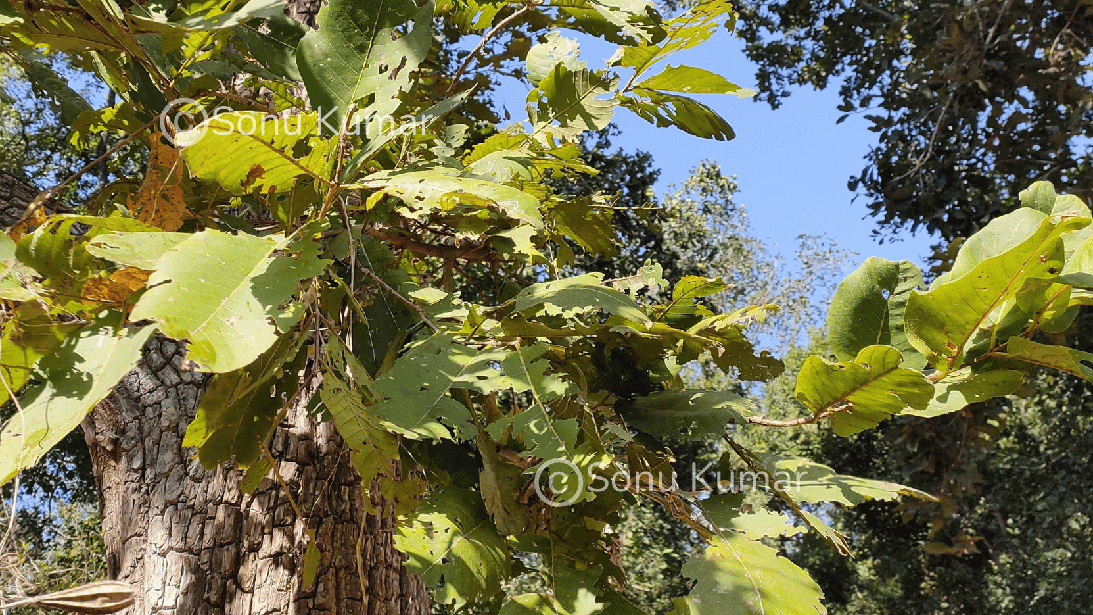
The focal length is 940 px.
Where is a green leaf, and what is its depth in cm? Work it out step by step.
Location: (223, 294)
Opposite edges: (133, 320), (325, 260)
Span in pixels = √((325 − 133)² + (320 − 260)²) = 201 px
Real span ≈ 15.9 cm
Distance = focal length × real span ÷ span in pixels = 940 × 15.9 ÷ 201 = 74.4 cm
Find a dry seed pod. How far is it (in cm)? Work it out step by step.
Location: (85, 598)
Opposite edges: (4, 607), (132, 594)
Span in pixels = √((132 − 4)² + (607 − 594)²) = 129 px
Real span ≈ 11.1 cm
Distance = focal length × real span ÷ span in pixels = 940 × 11.1 ÷ 129 = 80.9 cm
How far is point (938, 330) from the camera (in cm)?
89.1
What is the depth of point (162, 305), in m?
0.70
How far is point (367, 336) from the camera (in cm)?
114.9
